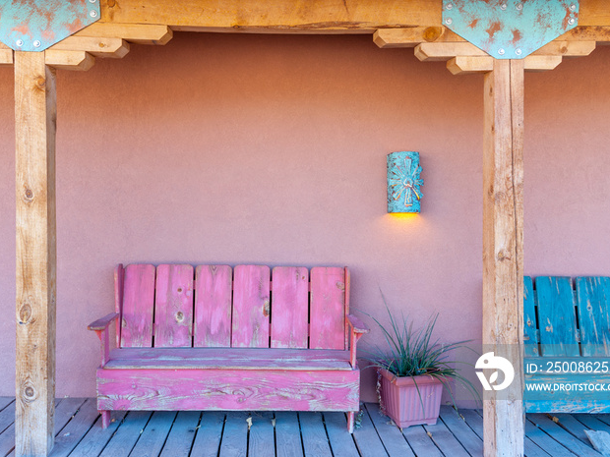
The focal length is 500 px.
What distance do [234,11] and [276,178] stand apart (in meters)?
1.24

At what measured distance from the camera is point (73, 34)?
8.97ft

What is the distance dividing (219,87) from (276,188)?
84cm

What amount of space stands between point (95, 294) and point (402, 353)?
220 cm

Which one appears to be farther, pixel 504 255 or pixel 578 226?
pixel 578 226

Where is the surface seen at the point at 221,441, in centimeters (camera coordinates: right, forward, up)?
(-49, 299, -127)

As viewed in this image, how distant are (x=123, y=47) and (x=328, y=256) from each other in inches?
75.2

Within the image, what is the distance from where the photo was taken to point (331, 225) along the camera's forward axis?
3697mm

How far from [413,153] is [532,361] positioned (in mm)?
1576

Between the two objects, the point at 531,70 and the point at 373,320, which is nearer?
the point at 531,70

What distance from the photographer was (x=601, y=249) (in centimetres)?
371

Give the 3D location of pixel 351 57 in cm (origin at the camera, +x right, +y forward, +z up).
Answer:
(34, 369, 125)

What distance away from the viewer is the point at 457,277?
12.1 feet

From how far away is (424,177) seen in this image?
145 inches

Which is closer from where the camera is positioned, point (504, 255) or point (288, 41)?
point (504, 255)

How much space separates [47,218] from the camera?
278 centimetres

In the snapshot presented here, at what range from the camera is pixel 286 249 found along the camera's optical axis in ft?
12.1

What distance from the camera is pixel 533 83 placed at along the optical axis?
146 inches

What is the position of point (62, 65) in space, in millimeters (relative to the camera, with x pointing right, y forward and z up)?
(-1340, 2774, 902)

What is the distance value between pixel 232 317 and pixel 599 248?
271 cm

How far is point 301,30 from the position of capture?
2900 millimetres
